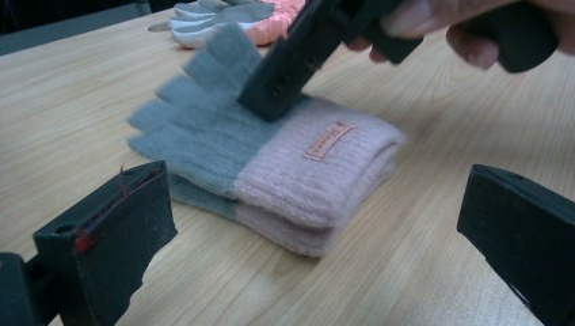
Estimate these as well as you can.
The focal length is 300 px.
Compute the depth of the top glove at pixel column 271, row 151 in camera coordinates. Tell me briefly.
Maybe 14.6 centimeters.
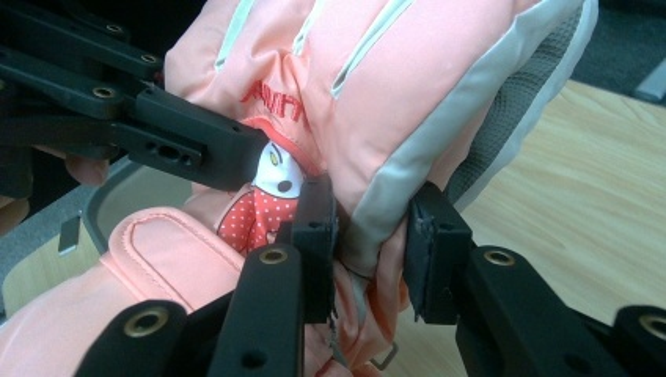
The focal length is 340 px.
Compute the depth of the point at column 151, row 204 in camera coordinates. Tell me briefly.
Maybe 34.3 centimeters.
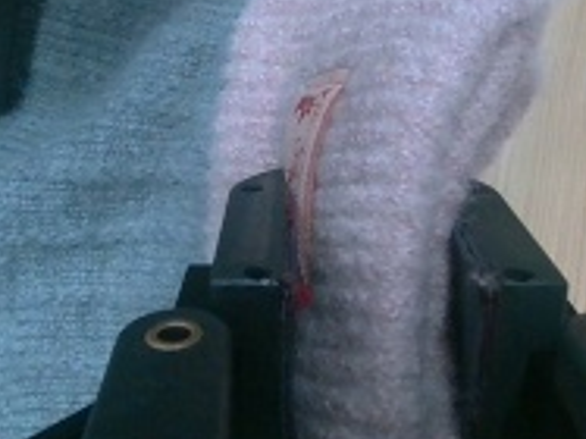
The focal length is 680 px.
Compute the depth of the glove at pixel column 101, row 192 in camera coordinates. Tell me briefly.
Maybe 13.9 centimeters.
